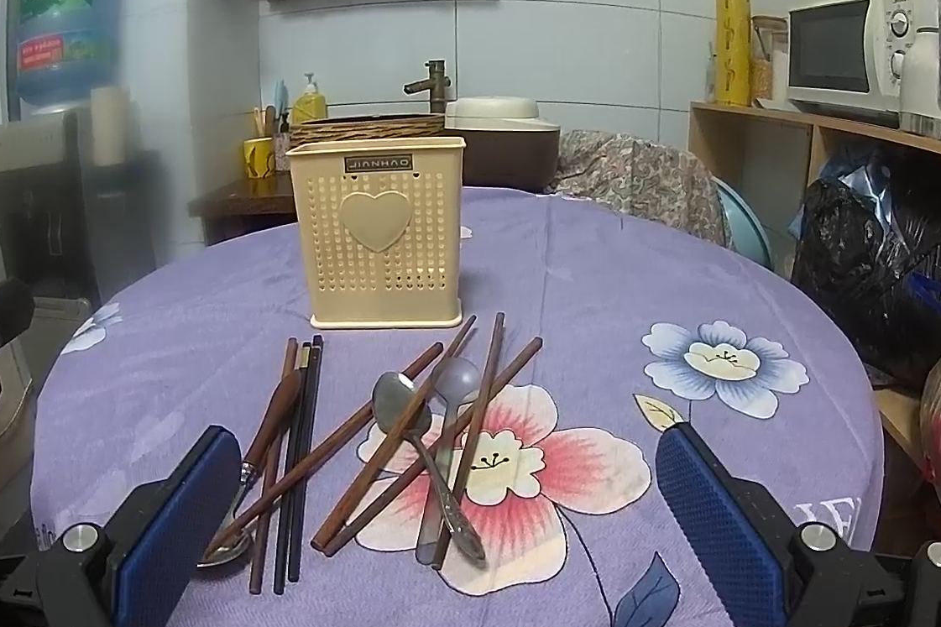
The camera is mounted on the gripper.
- If the image is split into two equal columns numbered 0 and 1 from the right, which holds the black chopstick @ x=317, y=343, column 0 or column 1?
- column 1
- Someone facing the camera is told to glance toward the microwave @ x=854, y=37. With 12 o'clock straight ahead, should they glance nearer 9 o'clock or 3 o'clock?
- 9 o'clock
